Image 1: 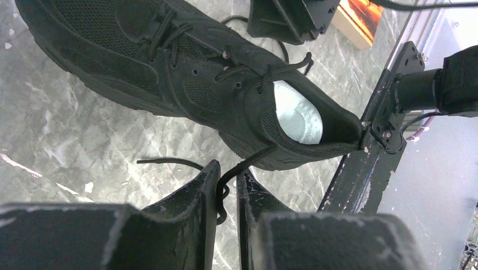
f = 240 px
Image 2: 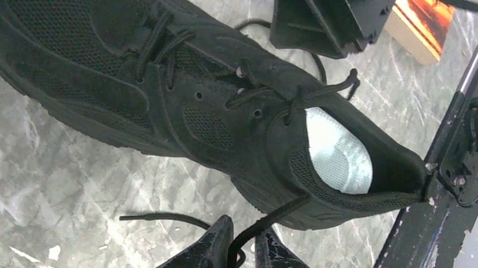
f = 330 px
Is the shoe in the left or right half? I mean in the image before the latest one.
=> Left
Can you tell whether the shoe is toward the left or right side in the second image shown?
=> Left
